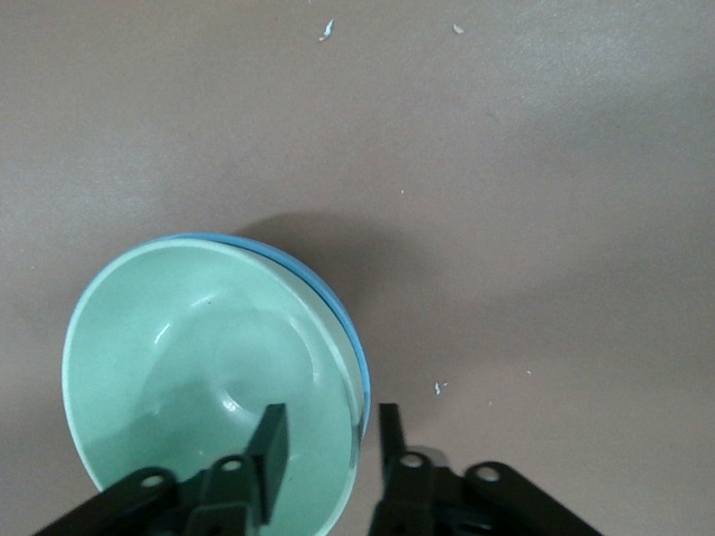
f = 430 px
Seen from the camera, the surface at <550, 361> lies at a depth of 21.4 centimetres.
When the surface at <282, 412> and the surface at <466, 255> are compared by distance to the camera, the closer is the surface at <282, 412>.
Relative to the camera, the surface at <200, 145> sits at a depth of 21.0 centimetres.
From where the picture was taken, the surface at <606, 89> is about 18.7 centimetres away.
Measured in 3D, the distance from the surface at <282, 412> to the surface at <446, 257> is 10.6 centimetres.
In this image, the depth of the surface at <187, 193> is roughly 21.5 centimetres.
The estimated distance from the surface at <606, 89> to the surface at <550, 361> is 12.8 centimetres.
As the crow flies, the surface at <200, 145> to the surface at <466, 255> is 13.9 centimetres.
